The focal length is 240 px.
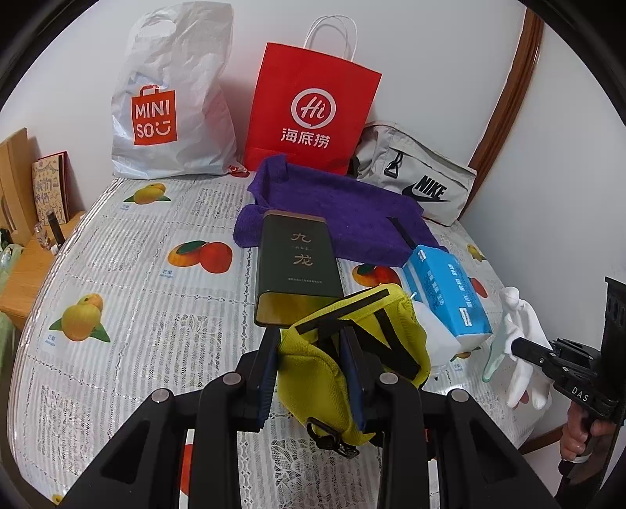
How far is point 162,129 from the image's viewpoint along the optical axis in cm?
27.4

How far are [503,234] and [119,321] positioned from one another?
0.918m

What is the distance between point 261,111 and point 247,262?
11.73 inches

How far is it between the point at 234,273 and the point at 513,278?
2.489ft

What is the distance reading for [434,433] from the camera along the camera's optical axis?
6.1 centimetres

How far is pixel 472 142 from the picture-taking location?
0.578 meters

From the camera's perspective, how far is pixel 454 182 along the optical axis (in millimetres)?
501

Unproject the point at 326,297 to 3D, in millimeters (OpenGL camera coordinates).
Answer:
(16, -22, -210)

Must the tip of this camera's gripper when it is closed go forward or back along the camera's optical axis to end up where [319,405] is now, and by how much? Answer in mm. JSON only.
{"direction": "back", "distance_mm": 32}

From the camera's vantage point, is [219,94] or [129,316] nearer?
[129,316]

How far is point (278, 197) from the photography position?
405mm

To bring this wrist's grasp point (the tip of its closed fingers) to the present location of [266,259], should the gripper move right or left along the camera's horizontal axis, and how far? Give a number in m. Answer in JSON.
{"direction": "left", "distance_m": 0.039}

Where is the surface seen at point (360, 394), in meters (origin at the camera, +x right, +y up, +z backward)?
(0.017, -0.040, -0.070)

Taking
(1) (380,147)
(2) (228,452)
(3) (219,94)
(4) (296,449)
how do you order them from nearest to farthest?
(2) (228,452) → (4) (296,449) → (3) (219,94) → (1) (380,147)

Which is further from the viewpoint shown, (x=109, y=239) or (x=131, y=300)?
(x=109, y=239)

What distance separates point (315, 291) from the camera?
0.689 ft

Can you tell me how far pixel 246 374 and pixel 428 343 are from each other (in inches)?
7.55

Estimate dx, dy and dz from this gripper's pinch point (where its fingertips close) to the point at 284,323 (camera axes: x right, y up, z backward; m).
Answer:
(-0.024, -0.018, -0.109)

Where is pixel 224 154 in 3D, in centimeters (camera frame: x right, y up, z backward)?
(-15.7, 21.9, -39.0)

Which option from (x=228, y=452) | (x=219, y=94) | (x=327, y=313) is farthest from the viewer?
(x=219, y=94)

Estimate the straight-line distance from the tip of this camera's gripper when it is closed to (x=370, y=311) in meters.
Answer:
0.041

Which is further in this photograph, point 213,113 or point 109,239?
point 213,113

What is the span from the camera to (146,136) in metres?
0.275

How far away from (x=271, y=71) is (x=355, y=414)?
47.4 centimetres

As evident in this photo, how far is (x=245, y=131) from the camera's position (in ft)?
1.472

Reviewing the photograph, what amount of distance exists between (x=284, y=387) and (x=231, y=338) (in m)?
0.128

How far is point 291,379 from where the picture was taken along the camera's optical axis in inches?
4.18
